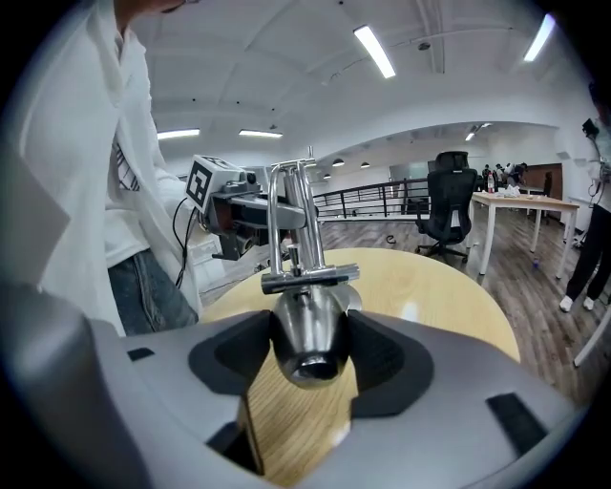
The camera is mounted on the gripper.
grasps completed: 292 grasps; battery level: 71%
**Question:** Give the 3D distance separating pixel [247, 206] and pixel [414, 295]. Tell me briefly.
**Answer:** I get 1 foot.

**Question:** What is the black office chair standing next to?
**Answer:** It is next to a wooden-topped table with pale legs, near the black railing.

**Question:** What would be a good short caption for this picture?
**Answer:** Gripper holding a shiny metal object

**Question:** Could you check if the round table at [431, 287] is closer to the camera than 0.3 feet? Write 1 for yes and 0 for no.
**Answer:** 0

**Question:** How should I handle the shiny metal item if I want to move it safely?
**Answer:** Grip its smooth metal body firmly and move it slowly so it doesn't slip.

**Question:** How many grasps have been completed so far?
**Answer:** 292 grasps

